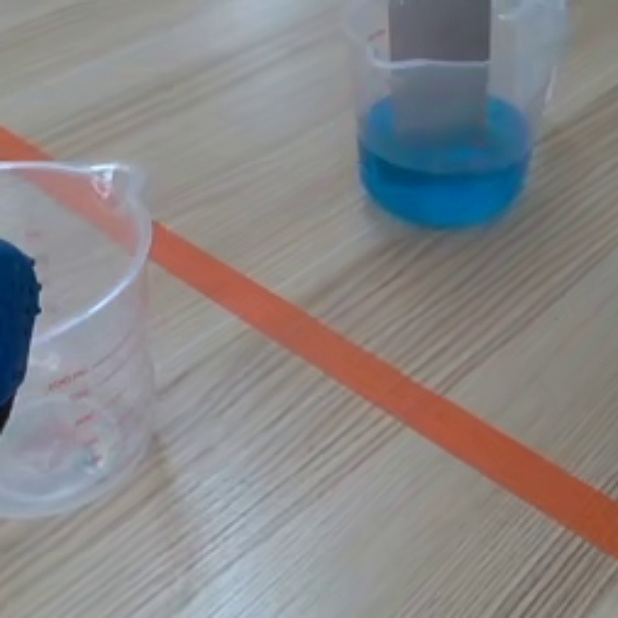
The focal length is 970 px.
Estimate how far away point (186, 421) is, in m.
0.34
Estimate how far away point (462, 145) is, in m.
0.40
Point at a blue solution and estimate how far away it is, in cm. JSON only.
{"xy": [445, 181], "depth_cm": 40.6}
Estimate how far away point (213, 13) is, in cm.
62.2
